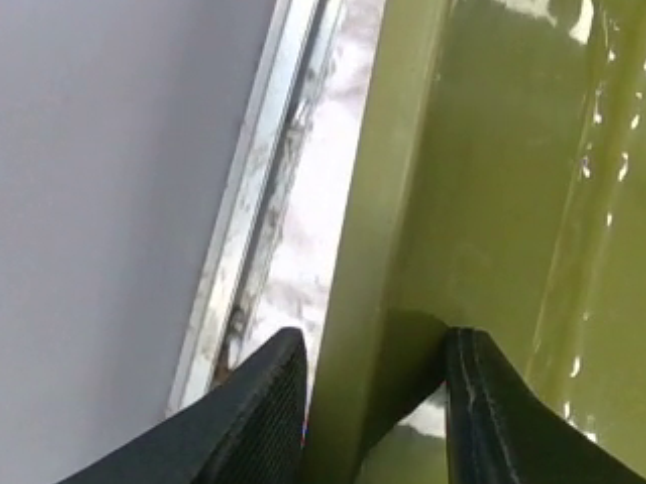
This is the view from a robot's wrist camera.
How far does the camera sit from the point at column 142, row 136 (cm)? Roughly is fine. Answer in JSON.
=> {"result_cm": 29}
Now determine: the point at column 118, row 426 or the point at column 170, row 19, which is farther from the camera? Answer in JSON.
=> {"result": "point at column 118, row 426"}
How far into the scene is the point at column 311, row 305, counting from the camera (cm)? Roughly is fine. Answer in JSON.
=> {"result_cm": 31}
